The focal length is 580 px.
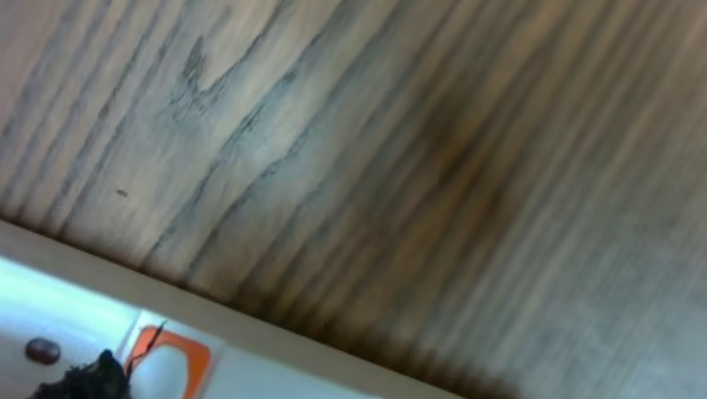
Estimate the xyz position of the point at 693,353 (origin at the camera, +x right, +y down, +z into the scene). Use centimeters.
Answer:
(8.9, 4.0, 14.1)

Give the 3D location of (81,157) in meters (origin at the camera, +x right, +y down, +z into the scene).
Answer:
(-0.063, -0.010, 0.146)

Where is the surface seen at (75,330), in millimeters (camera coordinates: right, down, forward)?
(-56, 27, 128)

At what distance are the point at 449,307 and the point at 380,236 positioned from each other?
0.025 m

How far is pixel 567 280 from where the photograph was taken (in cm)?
14.1

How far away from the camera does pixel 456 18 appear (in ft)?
0.441

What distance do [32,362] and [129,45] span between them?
0.071 meters

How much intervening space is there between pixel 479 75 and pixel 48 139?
0.338 ft

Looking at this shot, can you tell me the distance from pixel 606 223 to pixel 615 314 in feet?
0.078

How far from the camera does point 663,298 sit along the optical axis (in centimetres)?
14.0

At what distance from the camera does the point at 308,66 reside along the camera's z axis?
5.46 inches

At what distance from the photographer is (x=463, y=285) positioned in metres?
0.143

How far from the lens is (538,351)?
144 mm

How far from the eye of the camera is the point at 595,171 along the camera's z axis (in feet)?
0.448

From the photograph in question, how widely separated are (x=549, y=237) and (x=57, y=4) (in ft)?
0.421

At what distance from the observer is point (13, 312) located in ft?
0.419

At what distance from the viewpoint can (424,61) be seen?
0.448ft
